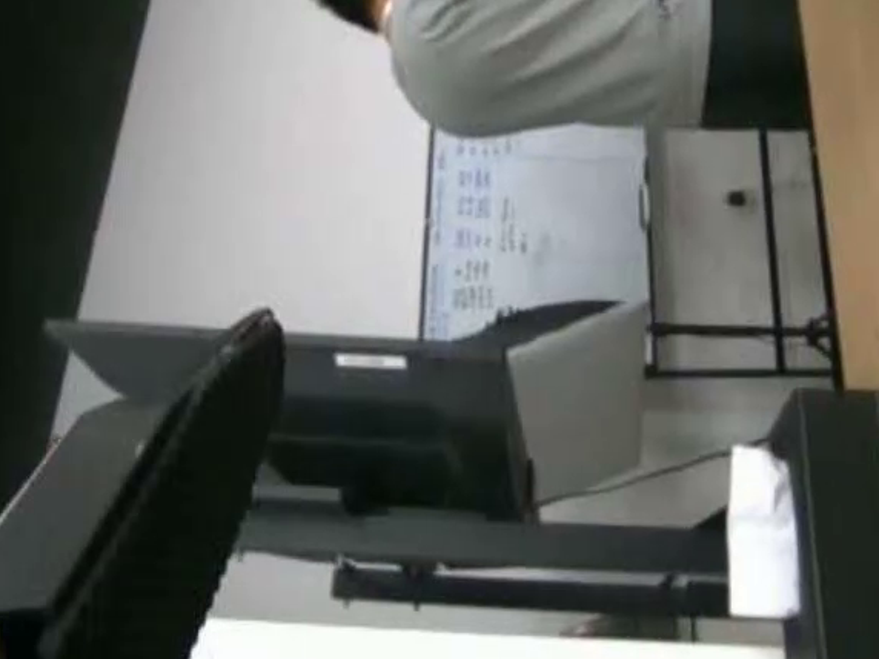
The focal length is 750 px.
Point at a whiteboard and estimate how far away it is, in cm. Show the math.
Pixel: (538, 217)
Endpoints: (426, 234), (646, 230)
Span in the image = sqrt((646 - 426)^2 + (234 - 230)^2) = 220 px
Physical span ≈ 94.5 cm
Distance from the camera = focal length * physical span / span in the image = 750 * 94.5 / 220 = 322.2 cm
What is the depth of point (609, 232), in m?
3.206
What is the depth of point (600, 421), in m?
2.104
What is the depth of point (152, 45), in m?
3.703
